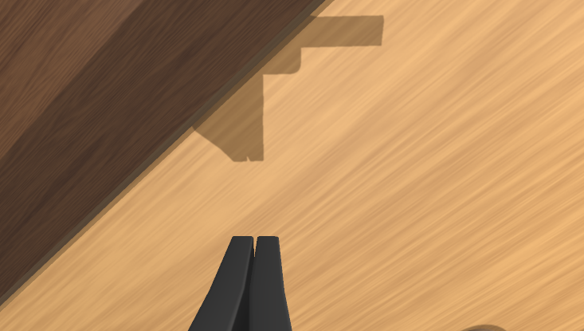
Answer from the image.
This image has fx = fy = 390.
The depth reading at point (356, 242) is 196 millimeters.
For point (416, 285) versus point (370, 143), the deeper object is point (416, 285).
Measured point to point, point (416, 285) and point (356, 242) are 46 millimeters apart.
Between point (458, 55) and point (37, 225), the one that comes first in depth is point (458, 55).
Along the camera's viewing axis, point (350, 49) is 153 millimeters out.
